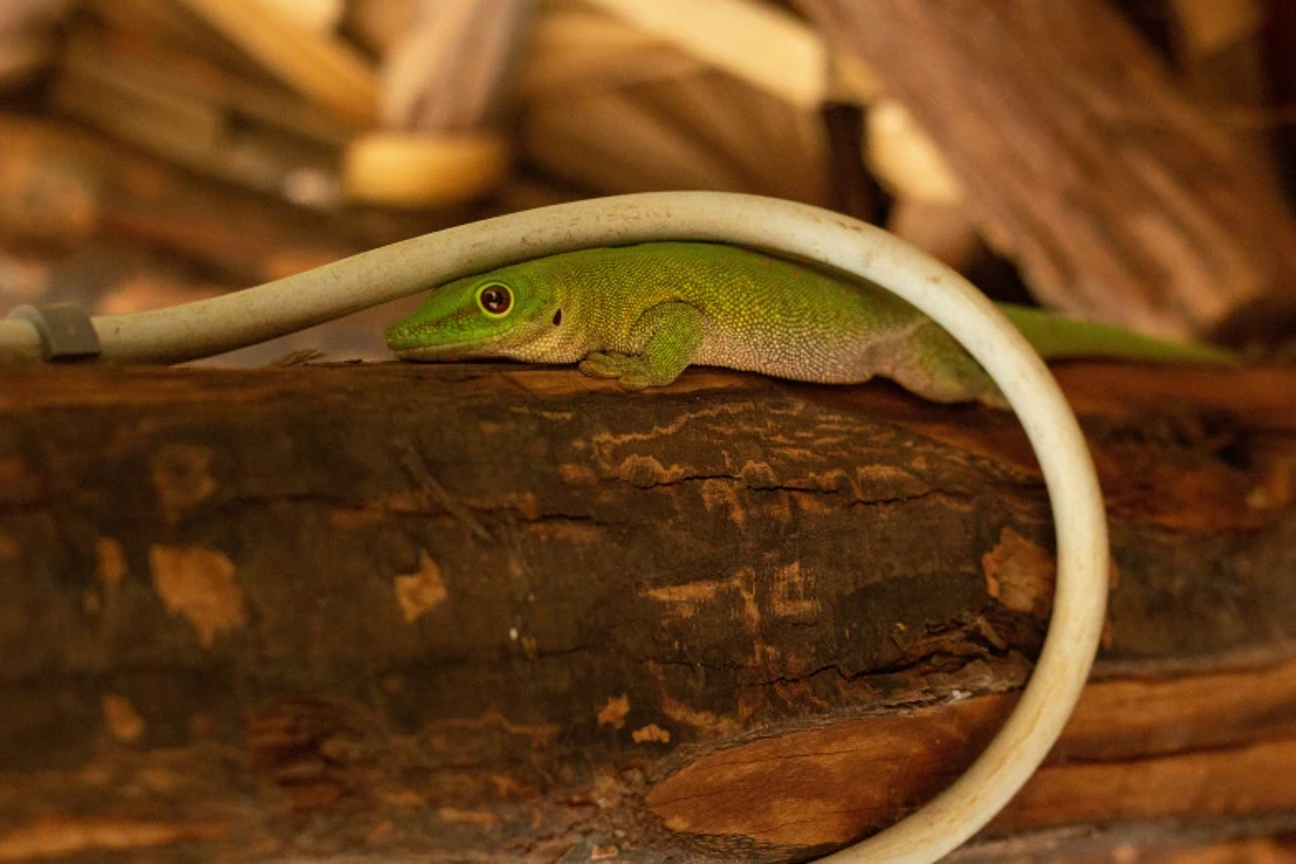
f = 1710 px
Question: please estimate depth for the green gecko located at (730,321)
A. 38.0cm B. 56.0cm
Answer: A. 38.0cm

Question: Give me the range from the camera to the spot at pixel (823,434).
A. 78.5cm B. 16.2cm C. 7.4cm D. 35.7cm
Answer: D. 35.7cm

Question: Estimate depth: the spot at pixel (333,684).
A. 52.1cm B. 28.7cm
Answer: B. 28.7cm

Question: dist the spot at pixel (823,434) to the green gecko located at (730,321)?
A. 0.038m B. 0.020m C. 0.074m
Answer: A. 0.038m

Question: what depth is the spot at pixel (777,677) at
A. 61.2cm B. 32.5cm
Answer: B. 32.5cm

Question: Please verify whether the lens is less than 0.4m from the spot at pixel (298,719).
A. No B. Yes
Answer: B. Yes

